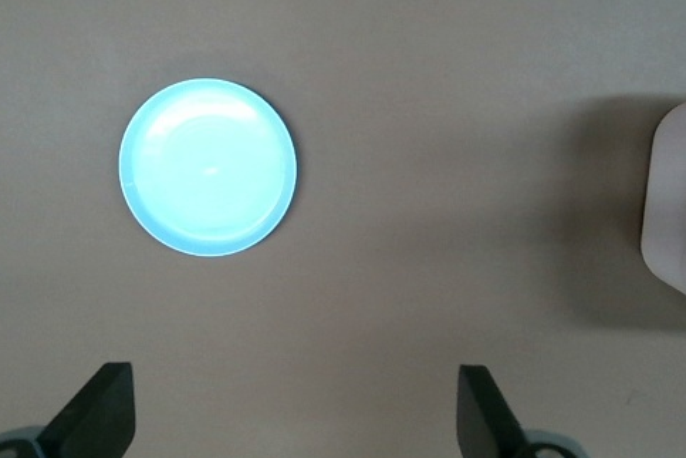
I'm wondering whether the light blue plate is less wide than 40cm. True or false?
true
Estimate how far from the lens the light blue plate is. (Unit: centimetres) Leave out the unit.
58.4
